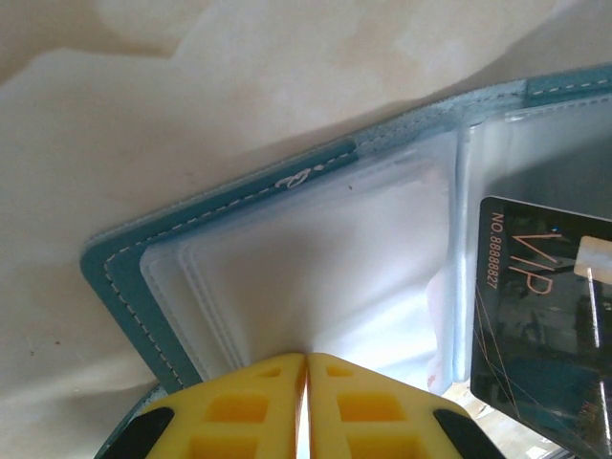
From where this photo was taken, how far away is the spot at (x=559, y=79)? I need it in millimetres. 90mm
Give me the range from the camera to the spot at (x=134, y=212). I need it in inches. 2.7in
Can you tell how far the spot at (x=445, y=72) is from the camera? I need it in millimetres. 82mm
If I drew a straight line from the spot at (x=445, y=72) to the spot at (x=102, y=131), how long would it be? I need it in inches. 2.8in
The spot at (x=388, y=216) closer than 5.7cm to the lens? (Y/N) N
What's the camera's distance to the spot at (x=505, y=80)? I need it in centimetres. 9.0cm
